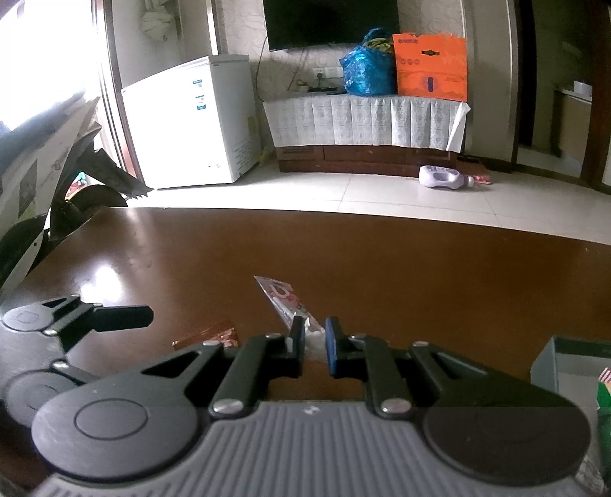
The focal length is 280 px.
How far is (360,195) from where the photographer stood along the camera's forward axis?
1495 millimetres

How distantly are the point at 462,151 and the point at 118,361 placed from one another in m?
2.192

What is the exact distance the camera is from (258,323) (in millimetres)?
245

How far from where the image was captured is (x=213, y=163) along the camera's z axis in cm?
174.3

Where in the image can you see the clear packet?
[286,302]

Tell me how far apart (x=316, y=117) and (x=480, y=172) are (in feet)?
3.626

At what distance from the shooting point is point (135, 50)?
4.999ft

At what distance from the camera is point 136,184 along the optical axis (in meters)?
1.109

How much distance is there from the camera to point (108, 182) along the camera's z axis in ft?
3.300

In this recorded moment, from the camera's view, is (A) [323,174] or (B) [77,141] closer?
(B) [77,141]

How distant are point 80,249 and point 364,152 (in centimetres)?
159.4

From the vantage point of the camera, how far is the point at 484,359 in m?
0.183

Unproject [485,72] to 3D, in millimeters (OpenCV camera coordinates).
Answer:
(1199, -1235, 1377)

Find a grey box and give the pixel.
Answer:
(550, 367)

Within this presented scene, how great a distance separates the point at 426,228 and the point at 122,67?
2436 mm

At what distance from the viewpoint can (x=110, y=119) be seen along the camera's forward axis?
163.3 centimetres

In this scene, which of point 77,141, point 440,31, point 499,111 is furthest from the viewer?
point 499,111

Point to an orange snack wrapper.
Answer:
[214,337]

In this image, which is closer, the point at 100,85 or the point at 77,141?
the point at 77,141

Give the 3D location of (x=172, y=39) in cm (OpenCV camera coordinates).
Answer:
(-122.0, -188.5, 175.5)

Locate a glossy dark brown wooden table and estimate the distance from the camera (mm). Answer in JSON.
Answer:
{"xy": [382, 267], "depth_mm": 288}
